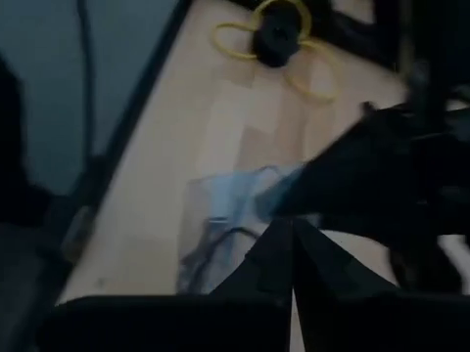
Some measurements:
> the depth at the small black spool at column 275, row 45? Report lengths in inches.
17.4 in or so.
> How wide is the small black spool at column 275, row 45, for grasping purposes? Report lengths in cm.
roughly 6.0 cm
